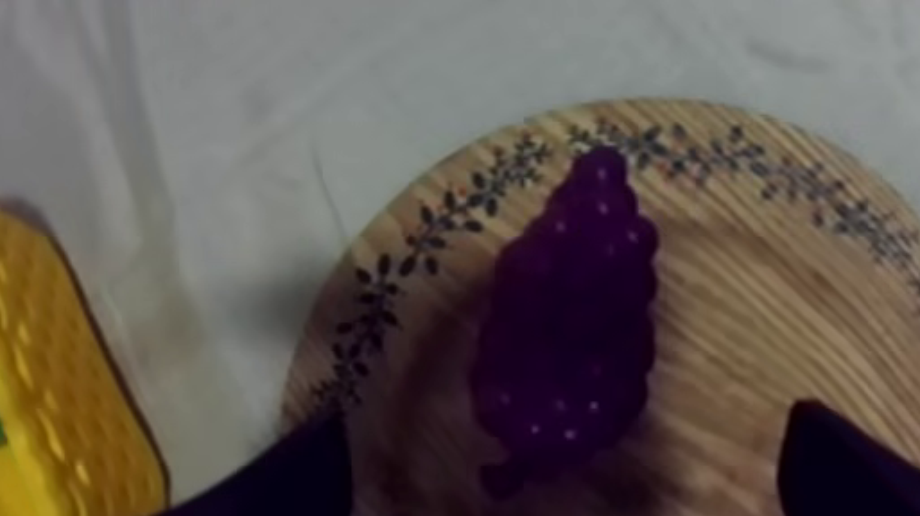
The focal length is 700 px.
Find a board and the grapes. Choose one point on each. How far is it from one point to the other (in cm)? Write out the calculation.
Board: at (795, 305), depth ≈ 28.0 cm
Grapes: at (569, 314), depth ≈ 29.0 cm
Difference in the image plane ≈ 9.5 cm
Depth difference = 29.0 - 28.0 = 1.0 cm
Distance = √(difference in the image plane² + depth difference²) = √(9.5² + 1.0²) = 9.6 cm
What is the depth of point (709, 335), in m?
0.285
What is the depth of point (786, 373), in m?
0.278
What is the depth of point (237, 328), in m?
0.327
